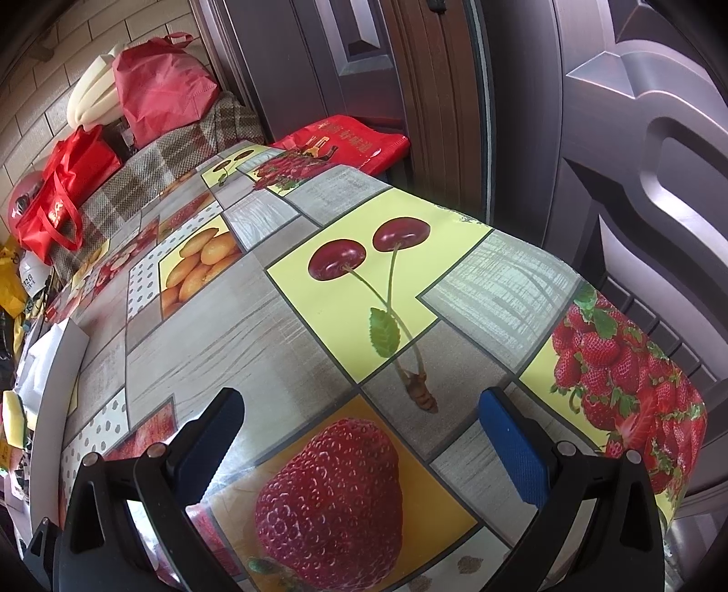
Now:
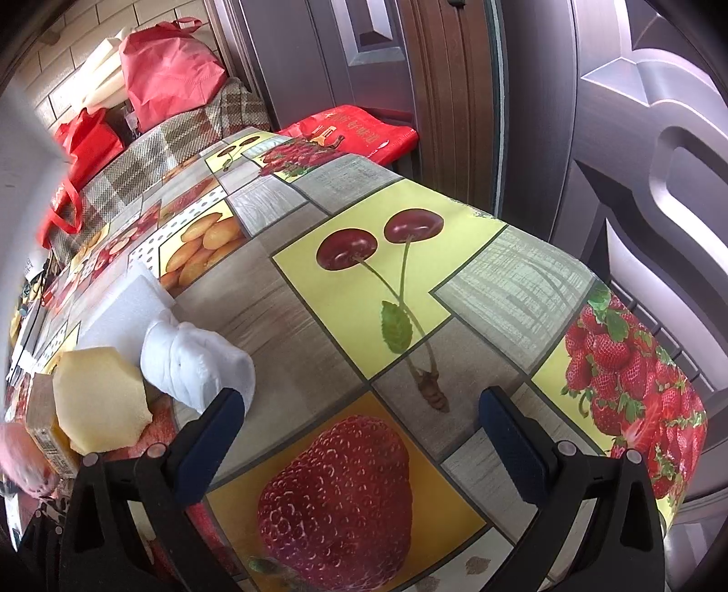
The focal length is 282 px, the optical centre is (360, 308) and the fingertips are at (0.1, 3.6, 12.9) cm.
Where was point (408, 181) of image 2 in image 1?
[396, 190]
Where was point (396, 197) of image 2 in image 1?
[385, 207]
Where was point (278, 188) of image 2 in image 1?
[271, 202]
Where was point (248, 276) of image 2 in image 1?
[244, 289]
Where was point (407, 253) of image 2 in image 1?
[395, 261]
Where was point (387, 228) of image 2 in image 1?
[375, 237]
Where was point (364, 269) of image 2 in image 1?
[353, 278]
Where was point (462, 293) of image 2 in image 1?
[448, 296]
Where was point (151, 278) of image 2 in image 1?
[152, 293]
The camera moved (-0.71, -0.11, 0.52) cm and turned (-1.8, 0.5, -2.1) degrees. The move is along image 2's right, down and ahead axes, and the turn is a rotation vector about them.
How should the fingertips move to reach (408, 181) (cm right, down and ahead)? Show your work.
Match in image 1: (396, 190)
Lens distortion: small
Without the rotation = (396, 190) rotated by (1.8, -0.5, 2.1) degrees = (398, 181)
Disparity in x = 398 - 408 = -10 px
Pixels from centre = 398 - 360 = 38 px
Depth = (focal length * move right - pixels from centre * move ahead) / disparity = (282 * (-0.71) - 38 * 0.52) / (-10) = (-200.22 - 19.76) / (-10) = -219.98 / (-10) = 22.0 cm
Right of the camera ~ 4.1 cm
Down from the camera ~ -10.8 cm
From the fingertips = (right, down, depth) - fingertips = (4.1, -10.8, 22.0) - (0.1, 3.6, 12.9) = (4.0, -14.4, 9.1) cm
Between the fingers? no
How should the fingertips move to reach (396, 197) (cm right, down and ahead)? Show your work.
Match in image 1: (385, 207)
Lens distortion: small
Without the rotation = (385, 207) rotated by (1.8, -0.5, 2.1) degrees = (387, 198)
Disparity in x = 387 - 396 = -9 px, too small to triangulate
Depth by eye ~ 20.3 cm
Right of the camera ~ 2.8 cm
Down from the camera ~ -8.5 cm
From the fingertips = (right, down, depth) - fingertips = (2.8, -8.5, 20.3) - (0.1, 3.6, 12.9) = (2.7, -12.1, 7.4) cm
Between the fingers? no
